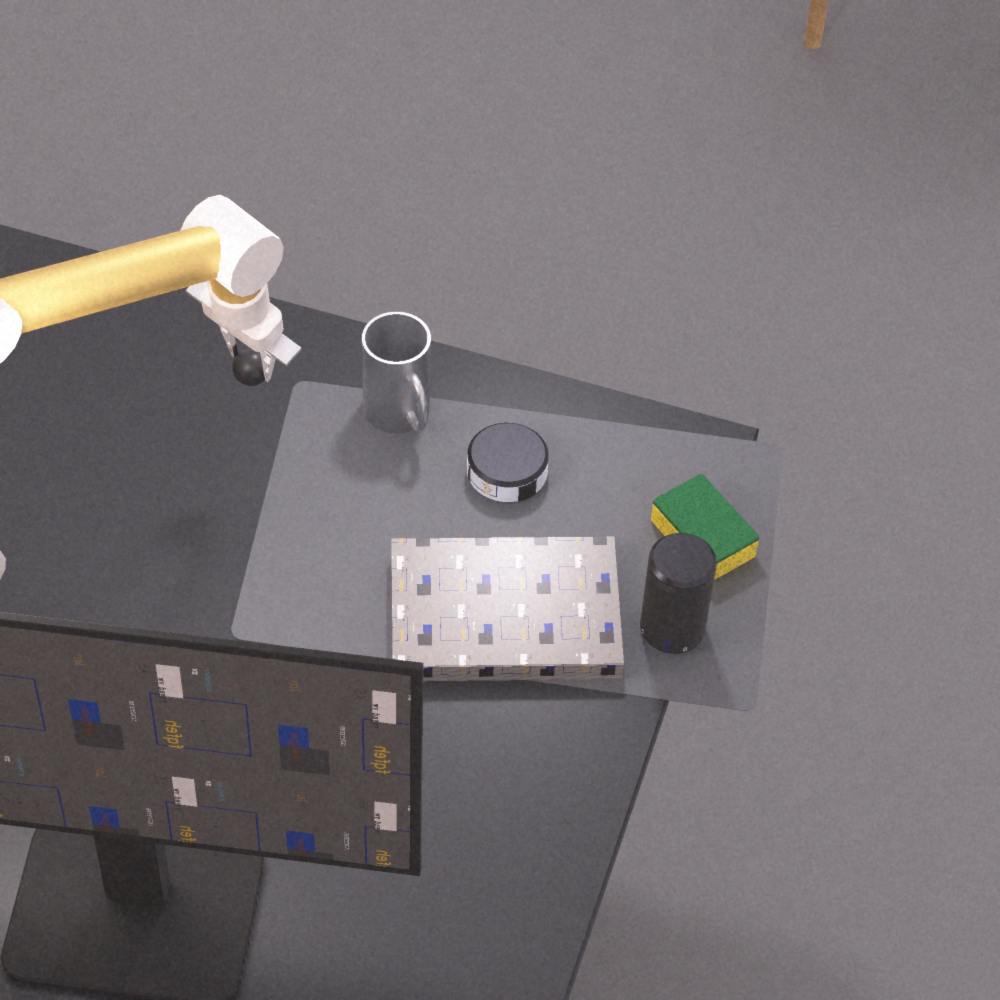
What's the z-distance of the ball at pixel 248,367 from the camera in metres?
=> The distance between the lens and the ball at pixel 248,367 is 2.52 meters.
Based on this photo, what's the distance between the sponge at pixel 706,521 and the can at pixel 507,462 in metres?
=> Between the sponge at pixel 706,521 and the can at pixel 507,462, the distance is 0.22 meters.
distance camera the can at pixel 507,462
[metres]
=> Seen from the camera, the can at pixel 507,462 lies at a depth of 2.62 meters.
Is it pixel 45,713 or pixel 666,529 that's closer to the camera?
=> Looking at pixel 45,713 and pixel 666,529, the camera sits closer to pixel 45,713.
